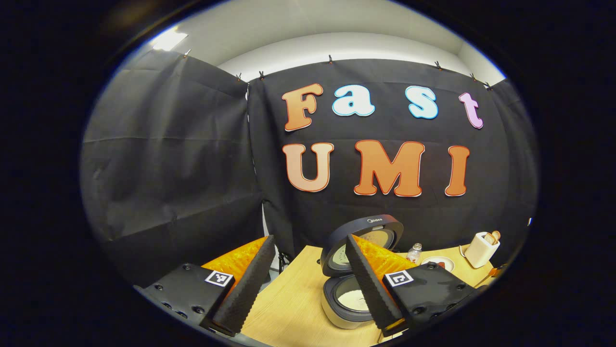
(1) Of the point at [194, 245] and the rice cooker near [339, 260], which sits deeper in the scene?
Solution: point at [194, 245]
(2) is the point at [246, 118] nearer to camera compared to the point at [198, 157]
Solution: No.
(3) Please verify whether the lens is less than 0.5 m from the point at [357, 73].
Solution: No.
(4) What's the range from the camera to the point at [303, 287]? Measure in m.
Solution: 0.479
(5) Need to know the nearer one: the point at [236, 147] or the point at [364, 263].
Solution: point at [364, 263]
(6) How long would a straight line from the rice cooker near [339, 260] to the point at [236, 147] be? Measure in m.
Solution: 0.874
